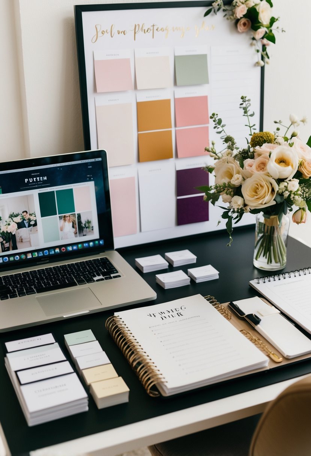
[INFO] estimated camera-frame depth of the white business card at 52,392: 1.16 m.
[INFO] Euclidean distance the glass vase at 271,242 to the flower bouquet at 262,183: 0.17 m.
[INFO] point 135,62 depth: 1.54 m.
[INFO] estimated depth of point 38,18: 1.46 m.
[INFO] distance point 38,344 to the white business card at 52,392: 0.13 m.
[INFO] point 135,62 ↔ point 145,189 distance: 0.27 m.
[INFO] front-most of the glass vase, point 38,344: Point 38,344.
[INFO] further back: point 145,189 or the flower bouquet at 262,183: Point 145,189.
